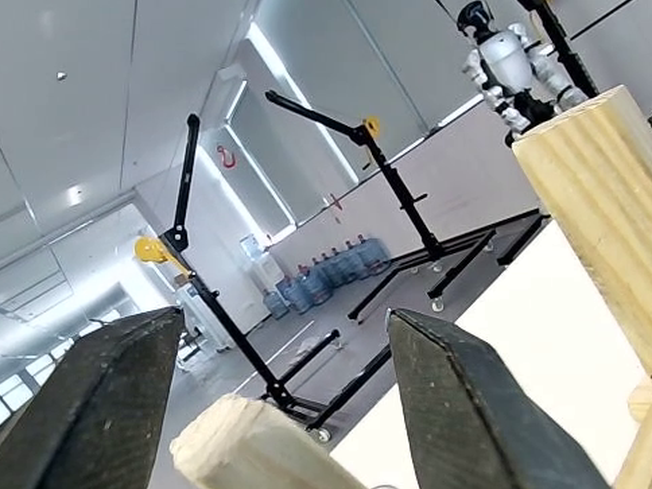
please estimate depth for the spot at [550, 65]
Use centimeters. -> Depth: 184.3 cm.
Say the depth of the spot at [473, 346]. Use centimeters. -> That's 7.3 cm.
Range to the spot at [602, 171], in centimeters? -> Depth: 18.3 cm.
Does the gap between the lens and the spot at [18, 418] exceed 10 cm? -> Nope
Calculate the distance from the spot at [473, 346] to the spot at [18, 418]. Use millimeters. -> Best guess: 72 mm.
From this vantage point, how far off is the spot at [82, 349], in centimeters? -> The depth is 6.6 cm.
